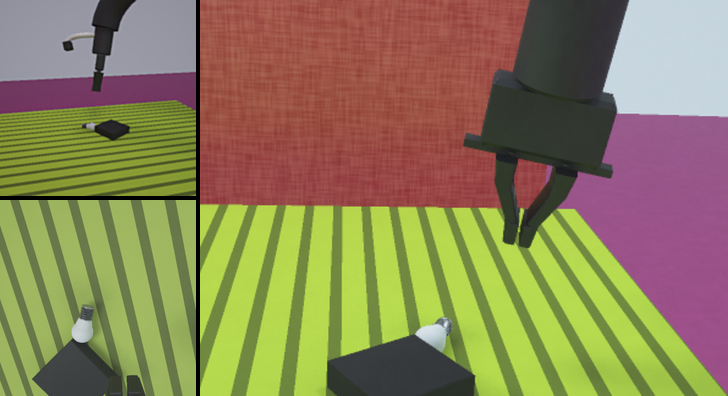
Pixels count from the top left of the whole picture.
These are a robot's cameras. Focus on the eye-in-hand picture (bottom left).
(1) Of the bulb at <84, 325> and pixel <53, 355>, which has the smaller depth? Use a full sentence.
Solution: Measured from the camera, the closer of the bulb at <84, 325> and pixel <53, 355> is the bulb at <84, 325>.
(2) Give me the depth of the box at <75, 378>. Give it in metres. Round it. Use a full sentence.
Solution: The box at <75, 378> lies at roughly 0.22 m from the camera.
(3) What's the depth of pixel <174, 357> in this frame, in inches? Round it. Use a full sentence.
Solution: In camera coordinates, pixel <174, 357> has a depth of 8 in.
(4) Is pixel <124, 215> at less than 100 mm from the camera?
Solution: No
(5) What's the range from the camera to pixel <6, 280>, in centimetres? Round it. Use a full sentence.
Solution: From the viewpoint of this photo, pixel <6, 280> is 24 cm away.
